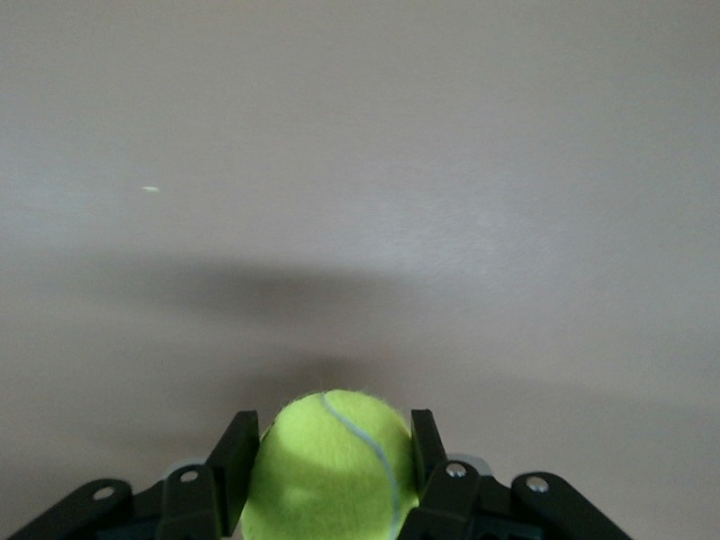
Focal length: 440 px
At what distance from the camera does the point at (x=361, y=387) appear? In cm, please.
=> ~27.8 cm
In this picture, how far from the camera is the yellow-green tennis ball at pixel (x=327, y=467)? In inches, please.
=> ~5.1 in
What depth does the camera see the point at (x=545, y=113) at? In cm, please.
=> ~27.1 cm
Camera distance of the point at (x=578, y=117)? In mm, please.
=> ~270 mm
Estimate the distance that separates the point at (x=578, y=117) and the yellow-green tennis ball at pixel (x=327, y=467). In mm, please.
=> ~255 mm
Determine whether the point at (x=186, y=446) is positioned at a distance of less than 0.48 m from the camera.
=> Yes
